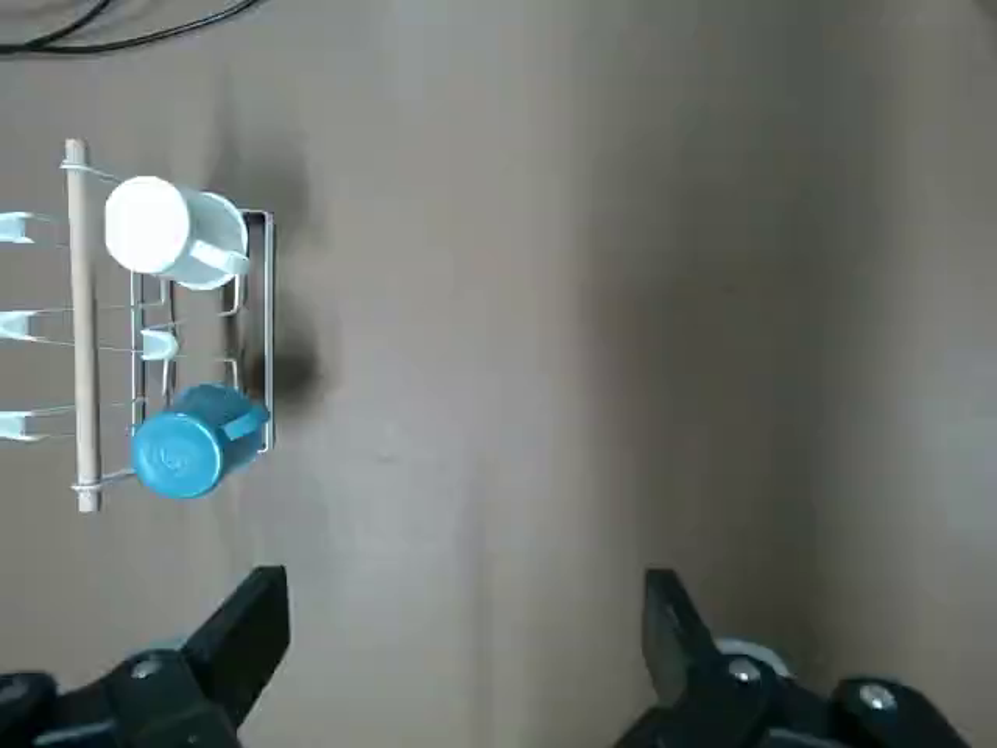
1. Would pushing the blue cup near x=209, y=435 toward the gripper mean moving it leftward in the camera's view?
no
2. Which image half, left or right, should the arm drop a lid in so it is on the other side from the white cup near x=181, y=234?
right
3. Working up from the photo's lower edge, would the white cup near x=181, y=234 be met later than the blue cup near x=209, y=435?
yes
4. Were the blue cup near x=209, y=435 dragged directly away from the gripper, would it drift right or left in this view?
left
